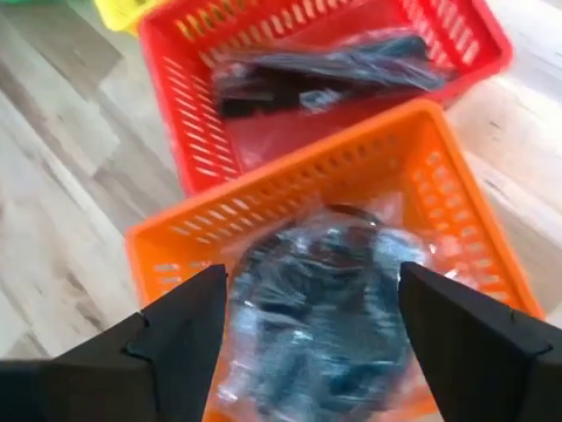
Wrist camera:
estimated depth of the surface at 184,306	7.7cm
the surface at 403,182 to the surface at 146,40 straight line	15.4cm
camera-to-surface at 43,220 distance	27.1cm
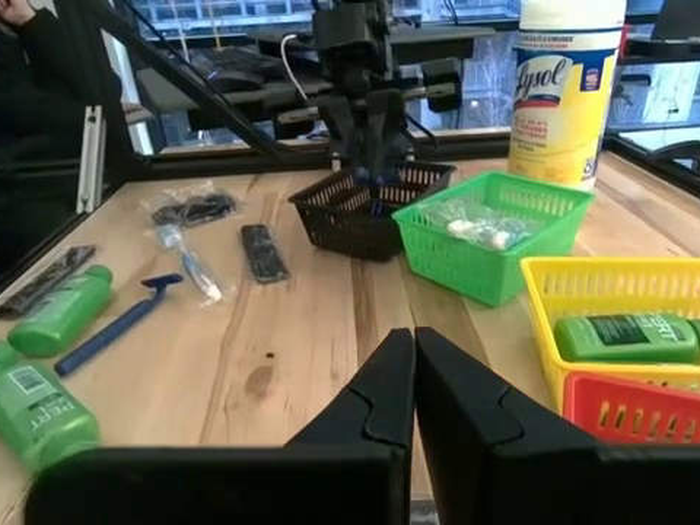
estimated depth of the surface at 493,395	7.0cm
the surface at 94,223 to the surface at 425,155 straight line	46.1cm
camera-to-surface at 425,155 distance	73.1cm
